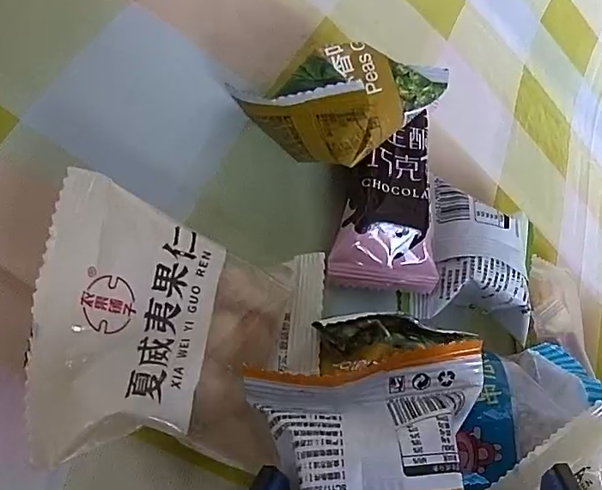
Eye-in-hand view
Prompt: The spot at x=463, y=385 — depth?
Response: 12.0 cm

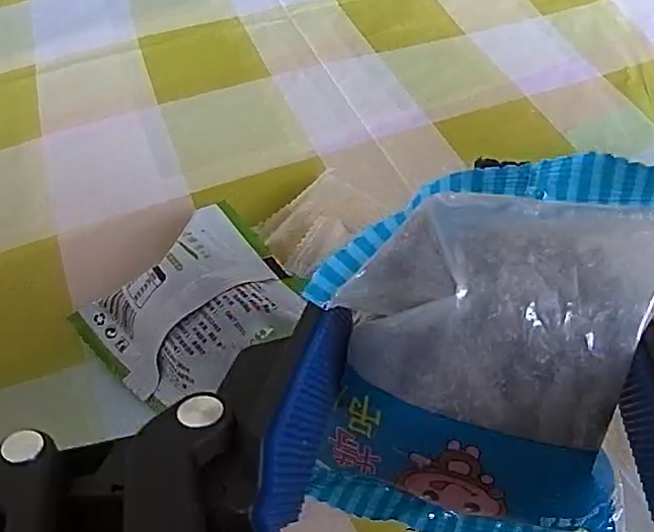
Prompt: The spot at x=504, y=286 — depth?
Response: 10.1 cm

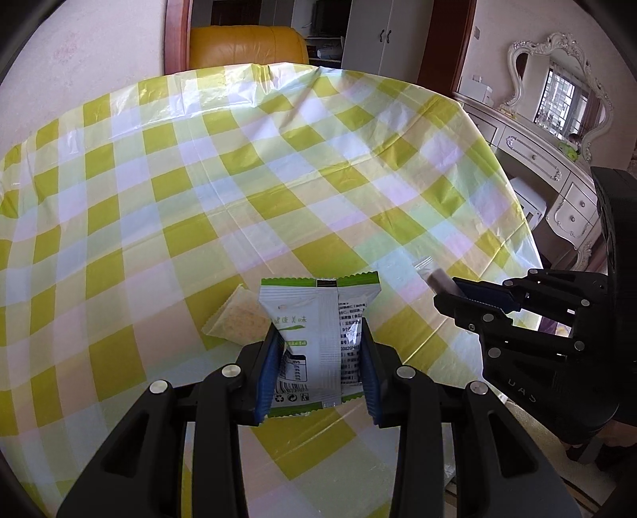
Prompt: The spot at x=460, y=248 — depth?
Response: 28.6 cm

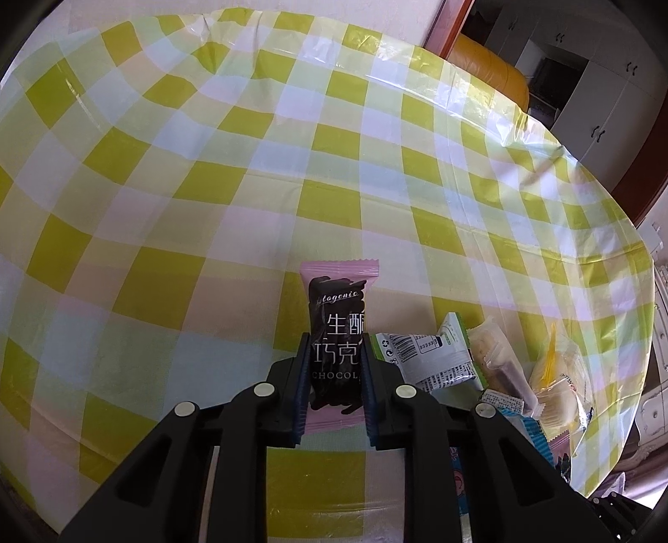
Prompt: The spot at x=361, y=281 — depth?
Response: 12.1 cm

